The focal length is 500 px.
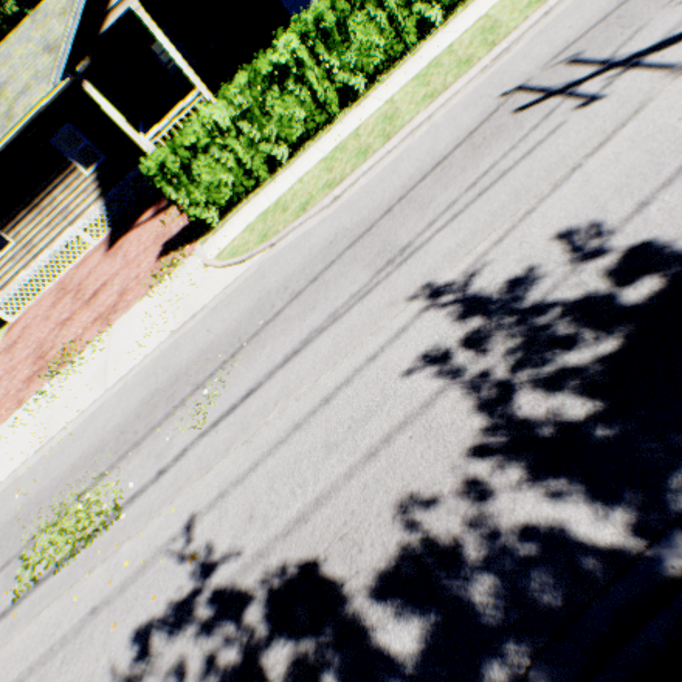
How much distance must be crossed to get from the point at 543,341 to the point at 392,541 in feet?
8.09

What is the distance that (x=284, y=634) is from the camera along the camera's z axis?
14.8 feet

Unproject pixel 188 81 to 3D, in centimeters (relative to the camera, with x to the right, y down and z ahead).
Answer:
(-573, -981, 2032)

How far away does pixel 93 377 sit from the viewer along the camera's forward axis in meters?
11.9

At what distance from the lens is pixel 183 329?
10573 millimetres

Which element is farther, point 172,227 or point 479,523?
point 172,227

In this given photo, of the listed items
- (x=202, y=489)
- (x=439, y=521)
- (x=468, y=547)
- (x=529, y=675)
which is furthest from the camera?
(x=202, y=489)

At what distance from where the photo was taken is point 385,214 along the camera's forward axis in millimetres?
8573

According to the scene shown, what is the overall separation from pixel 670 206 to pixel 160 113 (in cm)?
2000

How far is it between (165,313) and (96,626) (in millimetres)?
7029

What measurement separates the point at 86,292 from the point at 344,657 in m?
17.0

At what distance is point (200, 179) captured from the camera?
12893 mm

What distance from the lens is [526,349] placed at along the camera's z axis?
4.96m

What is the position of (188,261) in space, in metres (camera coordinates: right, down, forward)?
(-3.87, -2.00, 13.30)

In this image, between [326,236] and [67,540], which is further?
[326,236]

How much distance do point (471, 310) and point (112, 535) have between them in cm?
609

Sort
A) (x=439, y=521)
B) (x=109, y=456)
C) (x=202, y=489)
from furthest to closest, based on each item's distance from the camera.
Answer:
1. (x=109, y=456)
2. (x=202, y=489)
3. (x=439, y=521)

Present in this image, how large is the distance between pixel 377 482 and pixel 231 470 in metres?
2.45

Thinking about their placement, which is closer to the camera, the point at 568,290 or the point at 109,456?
the point at 568,290

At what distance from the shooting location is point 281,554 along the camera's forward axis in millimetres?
5158

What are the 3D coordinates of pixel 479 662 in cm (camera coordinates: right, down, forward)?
(102, 235, 337)

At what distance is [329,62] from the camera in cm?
1270

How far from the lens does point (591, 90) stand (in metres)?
7.21
